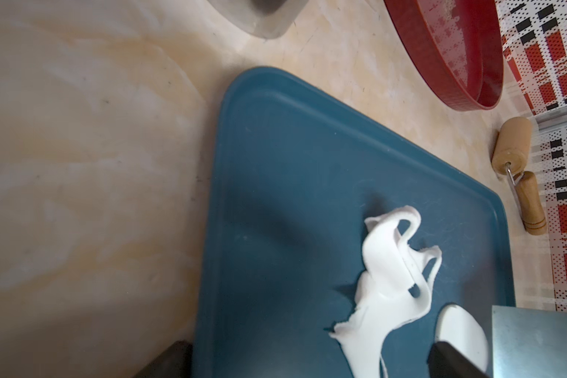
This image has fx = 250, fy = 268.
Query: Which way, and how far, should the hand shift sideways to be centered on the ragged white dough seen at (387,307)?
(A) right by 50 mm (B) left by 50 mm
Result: (A) right by 50 mm
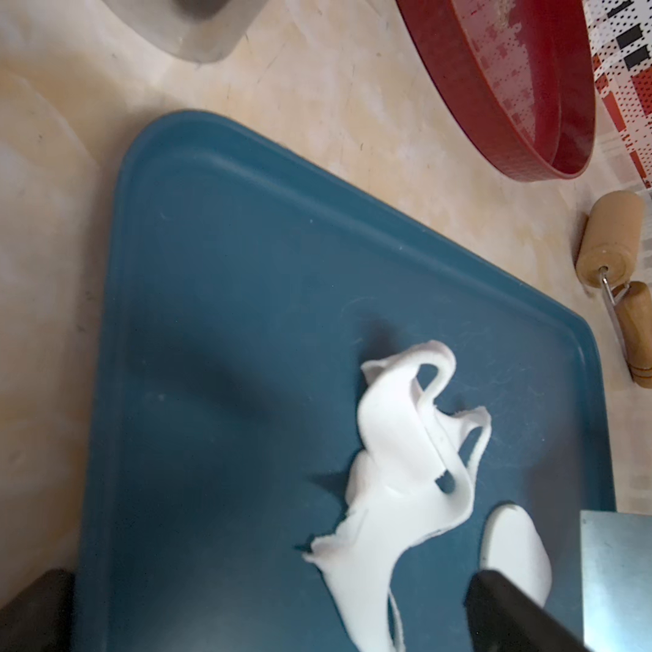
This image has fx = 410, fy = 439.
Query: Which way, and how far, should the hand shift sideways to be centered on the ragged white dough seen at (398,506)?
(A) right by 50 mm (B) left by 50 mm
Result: (A) right by 50 mm
